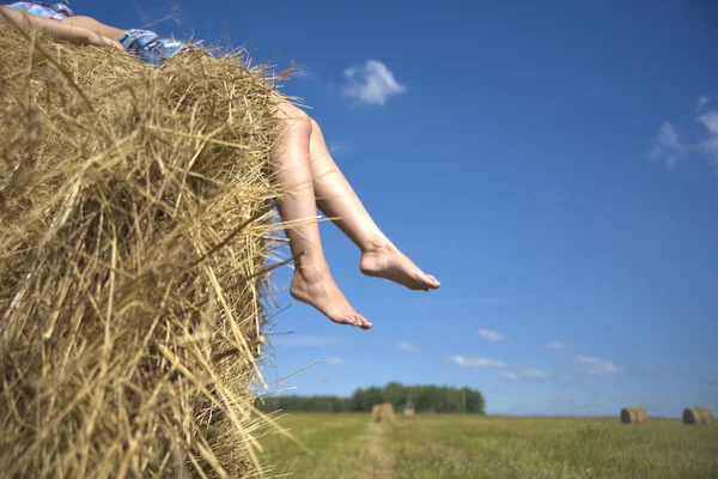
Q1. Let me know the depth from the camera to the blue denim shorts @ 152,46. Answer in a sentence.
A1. The distance between the lens and the blue denim shorts @ 152,46 is 2.81 meters.

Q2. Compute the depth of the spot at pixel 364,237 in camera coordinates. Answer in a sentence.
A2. The range from the camera to the spot at pixel 364,237 is 2.90 meters.

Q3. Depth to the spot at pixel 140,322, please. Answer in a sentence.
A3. By my estimate, the spot at pixel 140,322 is 1.94 meters from the camera.

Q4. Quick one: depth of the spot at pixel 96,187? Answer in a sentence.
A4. The estimated depth of the spot at pixel 96,187 from the camera is 2.01 meters.

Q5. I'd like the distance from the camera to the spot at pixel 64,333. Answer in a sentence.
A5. The camera sees the spot at pixel 64,333 at a depth of 1.95 meters.

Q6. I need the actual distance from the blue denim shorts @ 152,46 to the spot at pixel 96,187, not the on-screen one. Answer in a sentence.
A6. The distance separating the blue denim shorts @ 152,46 and the spot at pixel 96,187 is roughly 0.93 meters.

